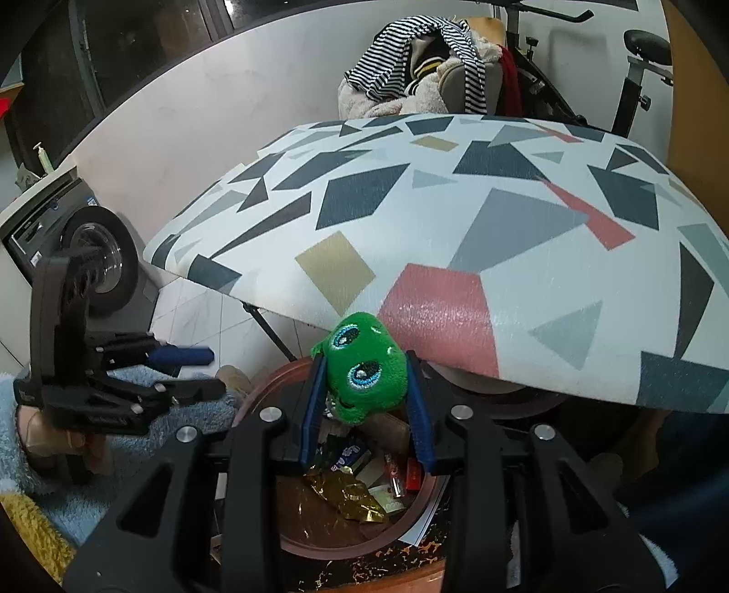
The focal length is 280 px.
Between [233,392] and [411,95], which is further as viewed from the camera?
[411,95]

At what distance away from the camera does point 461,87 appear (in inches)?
23.58

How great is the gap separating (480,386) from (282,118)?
1231 millimetres

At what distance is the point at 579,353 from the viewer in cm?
12.6

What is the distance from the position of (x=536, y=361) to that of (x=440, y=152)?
327 millimetres

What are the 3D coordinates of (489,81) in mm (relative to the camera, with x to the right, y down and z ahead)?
(386, -651, 623)

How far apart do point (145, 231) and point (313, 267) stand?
140.6 centimetres

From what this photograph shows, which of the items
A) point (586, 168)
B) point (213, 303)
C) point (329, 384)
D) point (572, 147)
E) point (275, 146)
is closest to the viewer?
point (329, 384)

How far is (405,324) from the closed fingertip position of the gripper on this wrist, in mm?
56

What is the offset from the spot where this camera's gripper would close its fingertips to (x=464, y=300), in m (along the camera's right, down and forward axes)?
(0.063, -0.031, 0.044)

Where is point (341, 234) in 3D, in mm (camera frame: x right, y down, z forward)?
(-22, -55, 260)

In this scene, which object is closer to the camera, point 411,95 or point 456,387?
point 456,387

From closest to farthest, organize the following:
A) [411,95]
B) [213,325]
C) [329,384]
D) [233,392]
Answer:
[329,384], [233,392], [411,95], [213,325]

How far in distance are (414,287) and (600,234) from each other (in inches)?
7.02

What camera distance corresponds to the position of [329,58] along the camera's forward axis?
2.940 ft

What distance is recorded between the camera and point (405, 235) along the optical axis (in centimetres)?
23.5

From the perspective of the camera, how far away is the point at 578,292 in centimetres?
15.0

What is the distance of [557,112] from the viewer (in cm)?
60.5

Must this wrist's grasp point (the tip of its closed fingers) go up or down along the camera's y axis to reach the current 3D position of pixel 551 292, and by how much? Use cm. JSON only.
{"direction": "up", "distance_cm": 3.6}

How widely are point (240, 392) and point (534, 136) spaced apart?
79.1 centimetres

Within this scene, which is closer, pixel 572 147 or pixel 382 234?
pixel 382 234

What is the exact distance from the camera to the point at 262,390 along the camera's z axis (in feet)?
1.11

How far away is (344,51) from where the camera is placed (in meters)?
0.89

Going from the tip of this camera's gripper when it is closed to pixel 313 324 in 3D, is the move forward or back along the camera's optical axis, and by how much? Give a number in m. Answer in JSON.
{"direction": "forward", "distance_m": 0.077}

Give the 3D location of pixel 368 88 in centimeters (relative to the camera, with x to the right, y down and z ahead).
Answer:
(1.3, -75.1, 83.9)

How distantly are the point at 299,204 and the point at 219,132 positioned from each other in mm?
1023

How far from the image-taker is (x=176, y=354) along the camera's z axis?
0.20 meters
